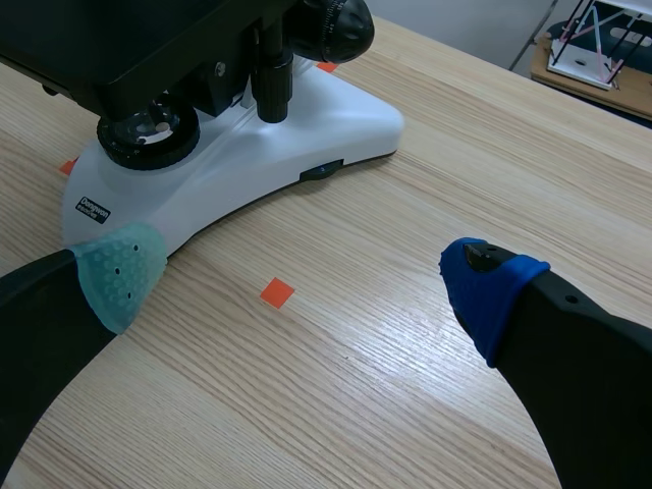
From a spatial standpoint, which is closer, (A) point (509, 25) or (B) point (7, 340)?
(B) point (7, 340)

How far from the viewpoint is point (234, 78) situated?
284mm

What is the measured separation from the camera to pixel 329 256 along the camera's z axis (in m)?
0.32

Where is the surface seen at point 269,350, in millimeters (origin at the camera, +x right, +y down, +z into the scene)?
(-44, 76, 278)

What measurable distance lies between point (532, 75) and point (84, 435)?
111.2 cm

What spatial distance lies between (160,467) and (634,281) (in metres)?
0.39

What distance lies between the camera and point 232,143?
0.958 ft

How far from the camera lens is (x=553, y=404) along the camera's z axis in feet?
0.27

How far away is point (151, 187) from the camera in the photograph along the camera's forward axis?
26.1 cm

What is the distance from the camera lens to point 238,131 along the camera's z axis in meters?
0.30

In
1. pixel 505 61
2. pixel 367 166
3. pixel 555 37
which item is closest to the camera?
pixel 367 166

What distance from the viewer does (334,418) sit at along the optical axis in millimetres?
259

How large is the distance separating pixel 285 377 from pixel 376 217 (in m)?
0.15

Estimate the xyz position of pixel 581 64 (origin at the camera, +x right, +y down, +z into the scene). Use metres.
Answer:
(0.612, -0.438, 0.968)

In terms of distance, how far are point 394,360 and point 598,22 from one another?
3.494 ft

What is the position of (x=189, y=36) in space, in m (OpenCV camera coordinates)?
(-0.059, -0.086, 0.165)

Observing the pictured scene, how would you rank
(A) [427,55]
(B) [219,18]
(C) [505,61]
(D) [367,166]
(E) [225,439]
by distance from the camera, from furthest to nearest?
(C) [505,61] > (A) [427,55] > (D) [367,166] > (E) [225,439] > (B) [219,18]

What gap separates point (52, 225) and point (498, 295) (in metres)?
0.34

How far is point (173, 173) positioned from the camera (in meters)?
0.27

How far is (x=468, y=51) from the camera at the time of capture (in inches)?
50.36

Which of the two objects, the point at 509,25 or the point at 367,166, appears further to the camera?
the point at 509,25

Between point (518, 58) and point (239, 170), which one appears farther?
point (518, 58)

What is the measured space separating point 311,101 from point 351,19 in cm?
8.2
